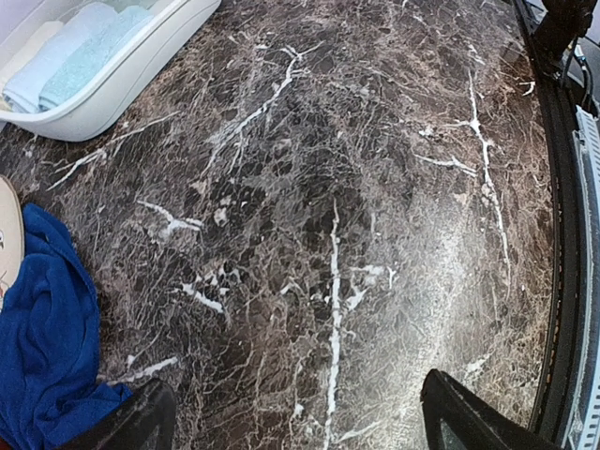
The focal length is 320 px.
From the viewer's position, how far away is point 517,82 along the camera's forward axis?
347 millimetres

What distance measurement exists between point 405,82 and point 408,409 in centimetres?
33.4

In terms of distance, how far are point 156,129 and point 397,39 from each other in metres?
0.32

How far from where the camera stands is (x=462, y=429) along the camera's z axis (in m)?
0.06

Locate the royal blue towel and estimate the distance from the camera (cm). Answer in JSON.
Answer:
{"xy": [47, 346], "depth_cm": 20.8}

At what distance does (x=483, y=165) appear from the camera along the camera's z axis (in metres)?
0.29

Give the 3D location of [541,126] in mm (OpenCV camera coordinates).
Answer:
(326, -131, 319)

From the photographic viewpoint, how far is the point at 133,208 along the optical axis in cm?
27.1

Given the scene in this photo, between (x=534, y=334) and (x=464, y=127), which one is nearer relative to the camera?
(x=534, y=334)

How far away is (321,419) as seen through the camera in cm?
21.3

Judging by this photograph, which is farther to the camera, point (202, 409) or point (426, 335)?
point (426, 335)

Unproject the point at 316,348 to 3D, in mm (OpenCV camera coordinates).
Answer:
(18, 93, 233)

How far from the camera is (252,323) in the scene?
9.40 inches

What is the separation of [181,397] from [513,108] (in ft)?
1.57

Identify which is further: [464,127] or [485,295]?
[464,127]

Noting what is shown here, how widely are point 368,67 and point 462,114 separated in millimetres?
122

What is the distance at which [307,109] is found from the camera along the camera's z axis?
31.2cm

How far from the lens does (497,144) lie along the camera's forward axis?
11.95 inches
